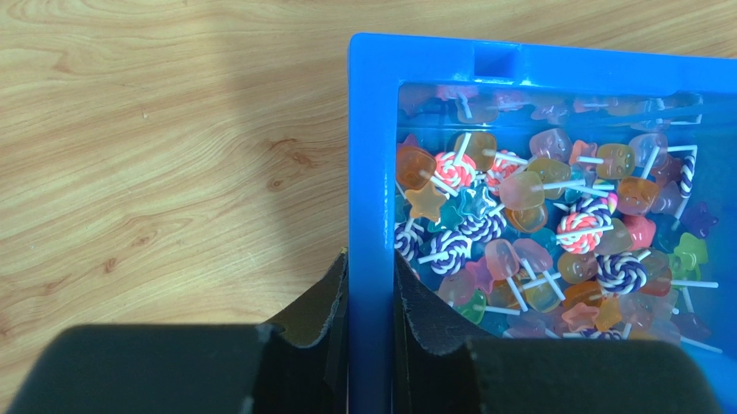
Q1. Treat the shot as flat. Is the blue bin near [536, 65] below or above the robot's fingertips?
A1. above

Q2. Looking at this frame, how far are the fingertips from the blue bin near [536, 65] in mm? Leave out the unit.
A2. 88

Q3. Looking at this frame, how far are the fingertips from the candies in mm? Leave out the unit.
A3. 110

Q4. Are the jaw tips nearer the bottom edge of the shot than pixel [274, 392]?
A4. no

